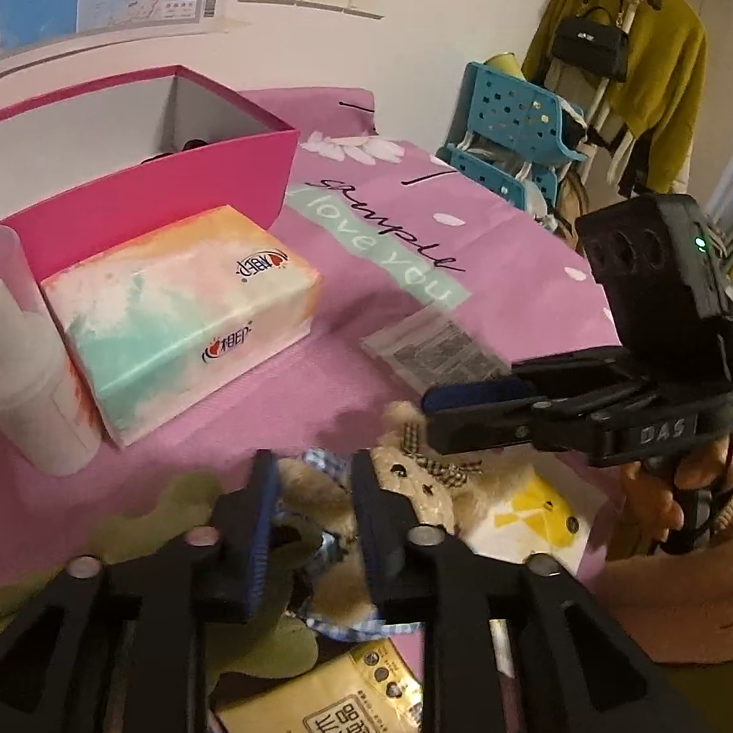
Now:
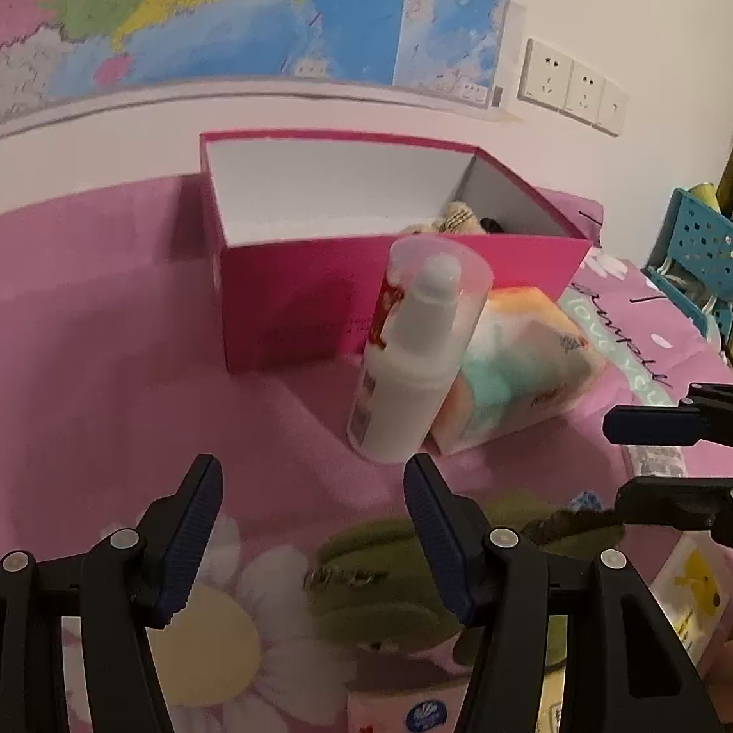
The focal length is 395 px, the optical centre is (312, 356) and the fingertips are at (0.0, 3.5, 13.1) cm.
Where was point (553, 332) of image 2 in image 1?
[229, 259]
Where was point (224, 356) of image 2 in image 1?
out of view
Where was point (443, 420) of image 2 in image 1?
[101, 413]
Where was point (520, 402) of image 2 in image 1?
[174, 368]
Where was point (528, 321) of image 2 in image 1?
[192, 255]
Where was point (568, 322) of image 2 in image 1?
[265, 236]
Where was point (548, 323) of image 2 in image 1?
[225, 248]
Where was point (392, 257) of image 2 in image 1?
out of view
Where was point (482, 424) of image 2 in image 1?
[133, 409]
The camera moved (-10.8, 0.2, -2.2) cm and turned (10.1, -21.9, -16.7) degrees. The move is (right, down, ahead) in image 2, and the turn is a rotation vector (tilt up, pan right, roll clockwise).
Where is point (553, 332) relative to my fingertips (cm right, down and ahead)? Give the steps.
Match in image 1: (229, 259)
Lens distortion: too large to triangulate
Depth by eye ~ 20.8 cm
Right of the camera ~ 14.7 cm
Down from the camera ~ -1.5 cm
From the fingertips = (right, down, depth) - fingertips = (14.7, -1.5, 20.8) - (0.0, 3.5, 13.1) = (14.7, -5.0, 7.7) cm
Would closing now pinch that exact spot? no
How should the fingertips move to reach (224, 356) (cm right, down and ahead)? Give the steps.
Match in image 1: out of view, so can't triangulate
Depth by eye ~ 24.8 cm
Right of the camera ~ -5.7 cm
Down from the camera ~ 0.0 cm
From the fingertips = (right, down, depth) - fingertips = (-5.7, 0.0, 24.8) - (0.0, 3.5, 13.1) = (-5.7, -3.5, 11.7) cm
Would closing now pinch that exact spot? no
